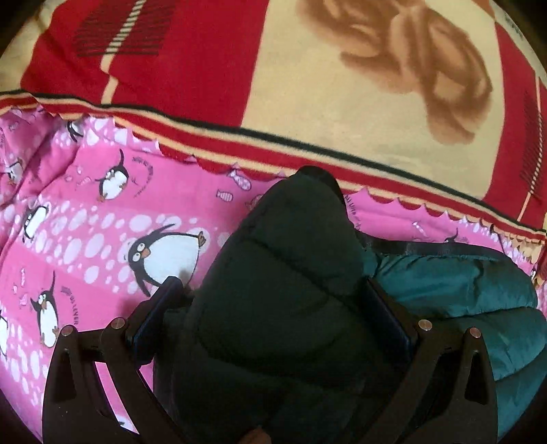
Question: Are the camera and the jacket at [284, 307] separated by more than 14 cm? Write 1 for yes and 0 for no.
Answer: 0

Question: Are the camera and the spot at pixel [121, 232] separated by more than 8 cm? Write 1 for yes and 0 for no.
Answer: 1

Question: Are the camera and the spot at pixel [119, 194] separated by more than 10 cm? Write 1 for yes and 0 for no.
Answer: 1

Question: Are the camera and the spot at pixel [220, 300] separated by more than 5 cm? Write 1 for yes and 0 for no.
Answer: 1

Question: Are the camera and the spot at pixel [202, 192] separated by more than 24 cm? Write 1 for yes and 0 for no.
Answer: 0

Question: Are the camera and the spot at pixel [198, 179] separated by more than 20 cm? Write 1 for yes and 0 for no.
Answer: 0

